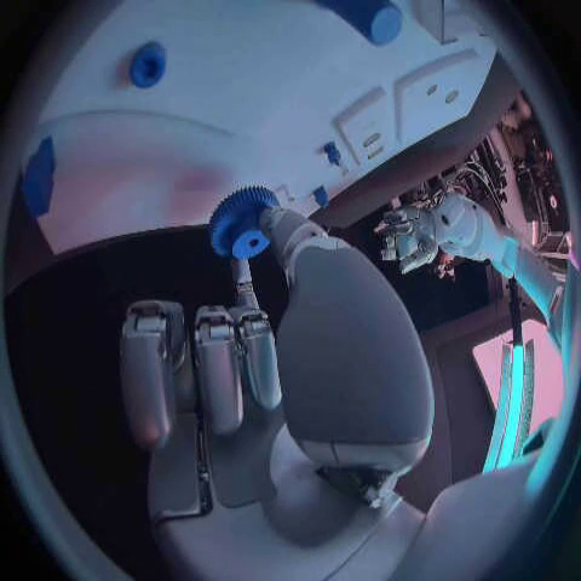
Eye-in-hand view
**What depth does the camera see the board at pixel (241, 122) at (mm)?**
85 mm

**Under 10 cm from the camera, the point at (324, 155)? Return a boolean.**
False

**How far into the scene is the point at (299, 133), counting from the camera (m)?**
0.118 m

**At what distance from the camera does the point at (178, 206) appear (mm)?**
129 mm

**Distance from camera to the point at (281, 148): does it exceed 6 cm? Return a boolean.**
True

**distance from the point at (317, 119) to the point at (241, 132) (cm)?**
6.6 cm

